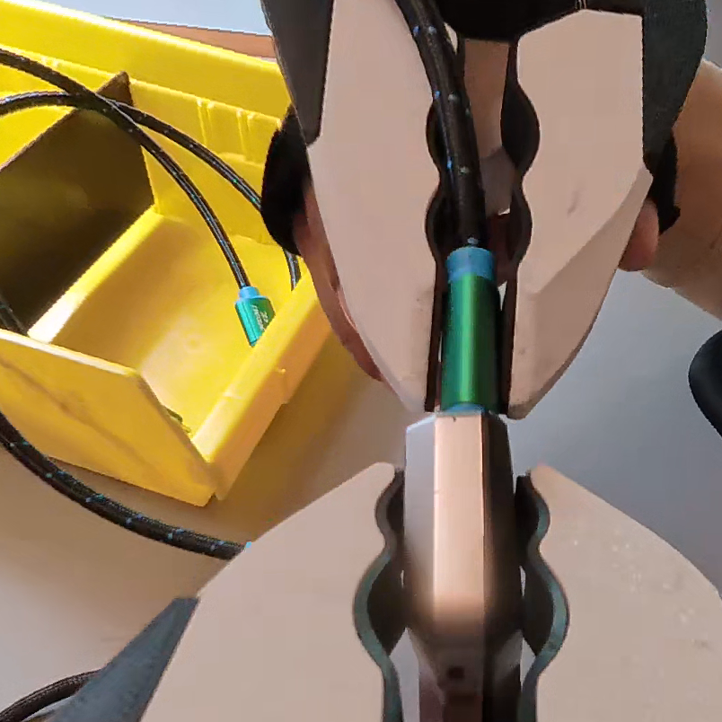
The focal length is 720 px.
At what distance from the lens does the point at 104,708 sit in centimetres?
7.6

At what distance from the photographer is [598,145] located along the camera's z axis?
15.0 cm

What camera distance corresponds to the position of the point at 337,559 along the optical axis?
99mm

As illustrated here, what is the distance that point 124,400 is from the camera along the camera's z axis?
0.287m

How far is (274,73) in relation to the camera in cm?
41.5

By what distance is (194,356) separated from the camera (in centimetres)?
41.7

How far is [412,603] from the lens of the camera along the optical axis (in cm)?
10.3
